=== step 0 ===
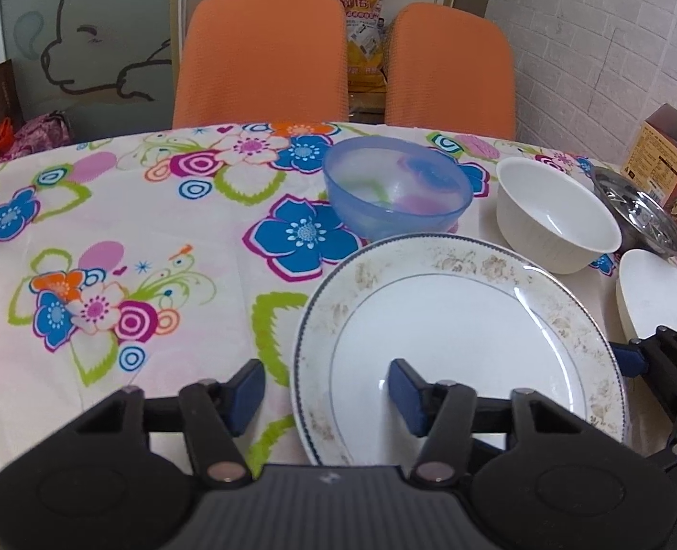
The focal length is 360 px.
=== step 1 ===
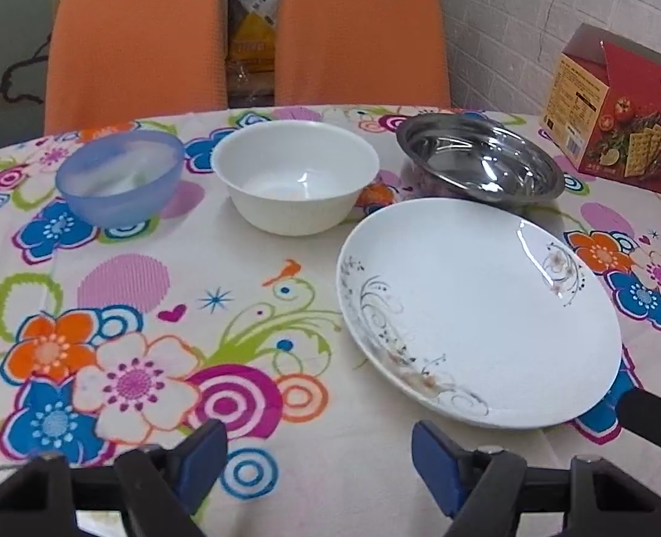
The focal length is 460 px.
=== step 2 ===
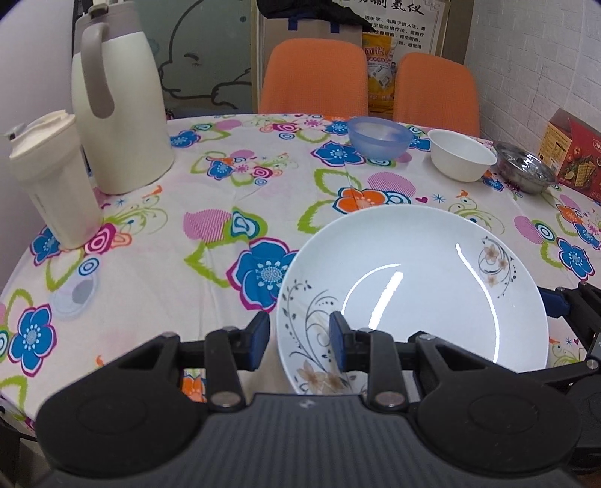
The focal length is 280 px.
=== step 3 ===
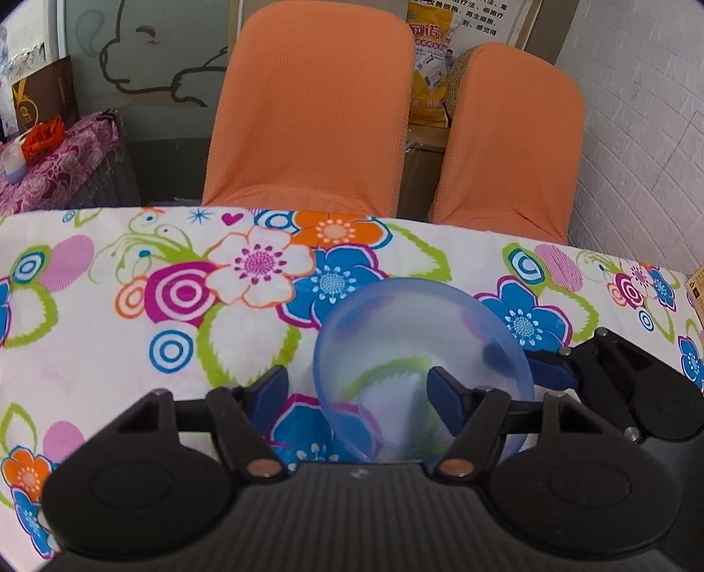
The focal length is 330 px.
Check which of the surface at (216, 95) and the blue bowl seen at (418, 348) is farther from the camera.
The surface at (216, 95).
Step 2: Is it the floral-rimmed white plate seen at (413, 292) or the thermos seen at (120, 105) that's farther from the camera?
The thermos.
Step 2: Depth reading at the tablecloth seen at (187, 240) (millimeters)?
255 millimetres.
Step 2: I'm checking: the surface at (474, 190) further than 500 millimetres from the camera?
Nope.
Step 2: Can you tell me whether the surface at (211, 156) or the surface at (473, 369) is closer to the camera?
The surface at (473, 369).
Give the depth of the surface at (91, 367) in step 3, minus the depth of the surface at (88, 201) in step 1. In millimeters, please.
-131 millimetres.
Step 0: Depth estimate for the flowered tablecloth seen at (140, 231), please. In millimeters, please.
219 millimetres.
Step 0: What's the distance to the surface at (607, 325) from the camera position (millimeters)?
211 millimetres.
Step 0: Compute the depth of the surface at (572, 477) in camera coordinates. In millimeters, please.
49 millimetres.
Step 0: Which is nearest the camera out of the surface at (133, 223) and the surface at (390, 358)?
The surface at (390, 358).
